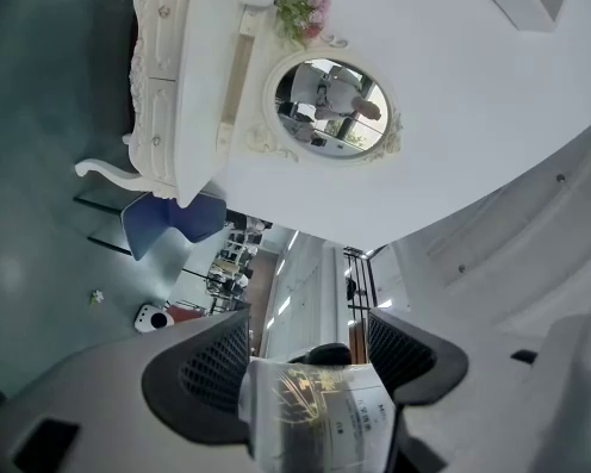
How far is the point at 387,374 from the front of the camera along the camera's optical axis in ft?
0.22

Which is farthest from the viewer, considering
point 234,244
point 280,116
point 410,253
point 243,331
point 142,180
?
point 234,244

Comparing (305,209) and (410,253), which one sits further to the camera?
(410,253)

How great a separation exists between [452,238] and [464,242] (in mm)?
328

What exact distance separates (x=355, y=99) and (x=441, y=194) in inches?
30.99

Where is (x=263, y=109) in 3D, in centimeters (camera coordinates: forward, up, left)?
(69.8, 57.0, 14.8)

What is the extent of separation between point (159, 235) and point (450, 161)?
1802 mm

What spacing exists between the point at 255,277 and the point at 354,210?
5946 millimetres

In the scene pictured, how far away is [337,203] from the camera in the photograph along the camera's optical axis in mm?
1090

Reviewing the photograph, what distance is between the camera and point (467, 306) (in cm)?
284.9

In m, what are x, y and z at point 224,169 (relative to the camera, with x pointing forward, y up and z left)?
(0.992, 0.390, 0.422)

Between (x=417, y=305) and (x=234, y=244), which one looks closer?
(x=417, y=305)

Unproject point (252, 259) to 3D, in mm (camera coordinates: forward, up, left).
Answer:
(6813, -871, 1661)

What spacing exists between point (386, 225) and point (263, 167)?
3.018ft

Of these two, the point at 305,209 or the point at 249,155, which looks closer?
the point at 249,155

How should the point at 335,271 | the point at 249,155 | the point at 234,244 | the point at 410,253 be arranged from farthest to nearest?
the point at 234,244
the point at 410,253
the point at 335,271
the point at 249,155

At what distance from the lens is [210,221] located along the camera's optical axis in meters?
1.16

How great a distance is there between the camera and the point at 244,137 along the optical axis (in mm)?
817

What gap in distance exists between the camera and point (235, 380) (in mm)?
73

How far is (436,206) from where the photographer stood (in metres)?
0.99

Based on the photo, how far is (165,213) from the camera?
104.4cm

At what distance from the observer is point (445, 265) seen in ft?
11.96

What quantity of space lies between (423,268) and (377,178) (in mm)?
4295
